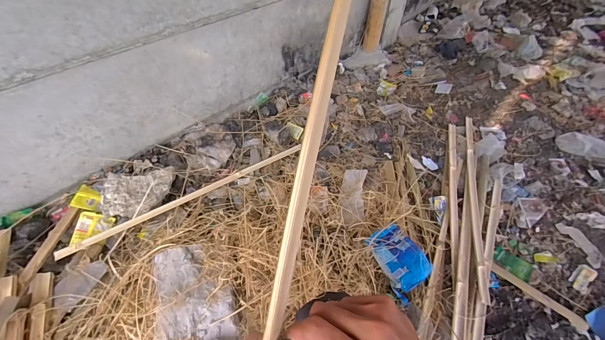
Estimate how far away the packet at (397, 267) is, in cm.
90.5
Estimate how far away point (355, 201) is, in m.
1.074
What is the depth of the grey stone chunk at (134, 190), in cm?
102.6
